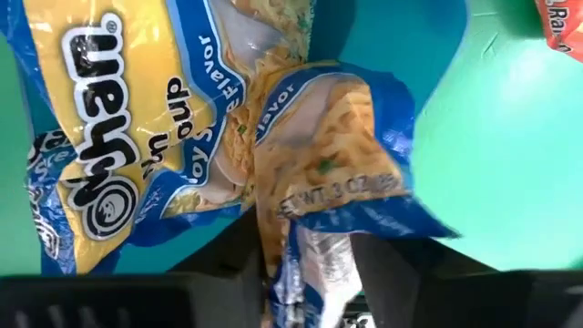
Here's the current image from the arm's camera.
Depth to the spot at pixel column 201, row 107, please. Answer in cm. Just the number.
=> 10.6
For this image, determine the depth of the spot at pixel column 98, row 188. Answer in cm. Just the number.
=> 9.9
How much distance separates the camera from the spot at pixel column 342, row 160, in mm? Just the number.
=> 78
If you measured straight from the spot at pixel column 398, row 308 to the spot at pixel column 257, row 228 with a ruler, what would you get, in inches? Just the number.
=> 1.6
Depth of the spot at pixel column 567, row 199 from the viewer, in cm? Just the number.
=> 29.8
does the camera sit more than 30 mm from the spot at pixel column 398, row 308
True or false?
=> True.
